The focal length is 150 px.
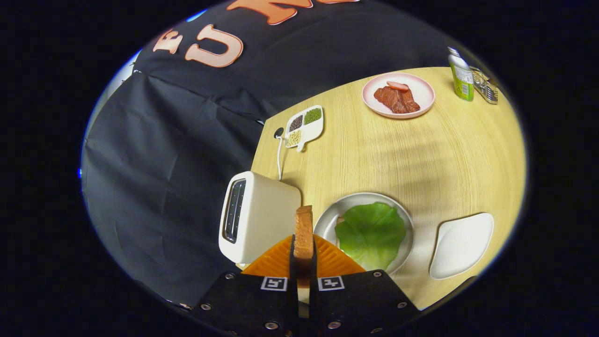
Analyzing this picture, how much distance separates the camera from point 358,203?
0.284m

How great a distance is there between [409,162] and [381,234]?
167 millimetres

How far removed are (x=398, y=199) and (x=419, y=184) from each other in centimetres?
5.3

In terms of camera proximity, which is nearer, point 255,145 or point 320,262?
point 320,262

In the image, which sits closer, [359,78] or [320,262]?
[320,262]

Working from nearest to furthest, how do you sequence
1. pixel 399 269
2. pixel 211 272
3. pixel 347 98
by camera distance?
1. pixel 399 269
2. pixel 347 98
3. pixel 211 272

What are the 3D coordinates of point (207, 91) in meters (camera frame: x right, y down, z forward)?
(-0.582, -0.574, 0.654)

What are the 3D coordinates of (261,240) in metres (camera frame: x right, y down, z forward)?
(-0.081, 0.145, 0.261)

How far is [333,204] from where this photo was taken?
0.298 m

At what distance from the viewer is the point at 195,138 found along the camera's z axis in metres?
0.749

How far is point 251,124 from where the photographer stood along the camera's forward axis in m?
0.918

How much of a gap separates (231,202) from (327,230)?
22.2cm

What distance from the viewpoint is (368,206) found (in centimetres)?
26.3

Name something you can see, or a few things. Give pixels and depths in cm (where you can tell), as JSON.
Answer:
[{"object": "white toaster", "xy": [256, 215], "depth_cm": 26.6}, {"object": "green leaf", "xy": [371, 231], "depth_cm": 23.5}, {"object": "metal rack", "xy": [485, 85]}, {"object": "grey round plate", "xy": [327, 220], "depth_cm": 30.3}, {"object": "empty white tray", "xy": [461, 244]}, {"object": "green bottle", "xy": [461, 75]}]

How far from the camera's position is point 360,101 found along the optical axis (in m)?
0.388

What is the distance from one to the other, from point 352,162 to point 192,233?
2.942 ft

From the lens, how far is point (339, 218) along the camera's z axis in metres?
0.297

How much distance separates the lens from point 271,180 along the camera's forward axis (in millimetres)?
316
